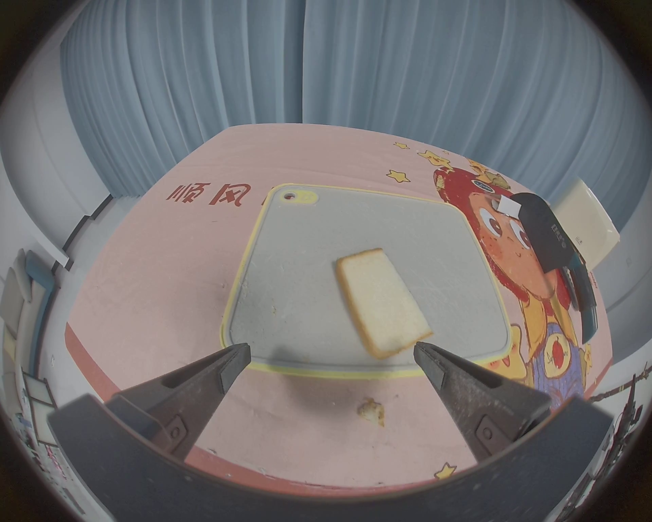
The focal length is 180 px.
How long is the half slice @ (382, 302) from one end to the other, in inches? 3.1 in
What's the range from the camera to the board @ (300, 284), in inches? 5.5 in
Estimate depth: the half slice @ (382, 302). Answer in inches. 4.8 in
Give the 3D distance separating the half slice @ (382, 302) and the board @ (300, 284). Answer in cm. 6.4 cm
